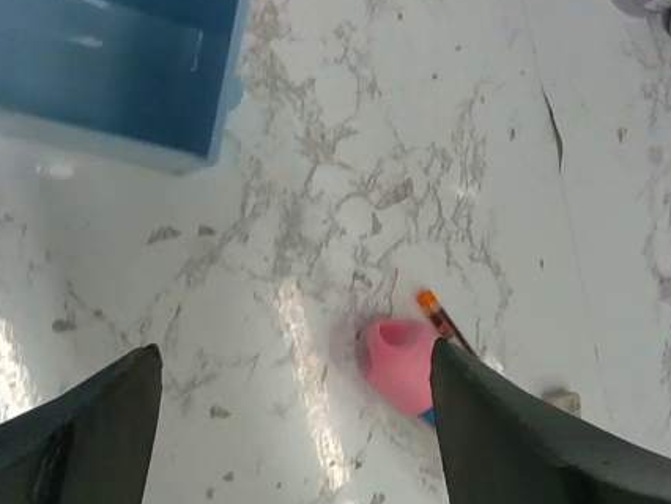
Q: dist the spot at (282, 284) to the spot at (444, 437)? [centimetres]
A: 18.9 centimetres
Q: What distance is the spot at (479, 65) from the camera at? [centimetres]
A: 36.4 centimetres
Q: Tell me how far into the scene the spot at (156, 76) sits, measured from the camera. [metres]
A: 0.289 metres
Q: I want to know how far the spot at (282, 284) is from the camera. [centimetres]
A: 31.5 centimetres
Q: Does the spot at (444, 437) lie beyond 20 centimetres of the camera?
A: no
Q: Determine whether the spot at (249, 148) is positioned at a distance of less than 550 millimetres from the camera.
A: yes
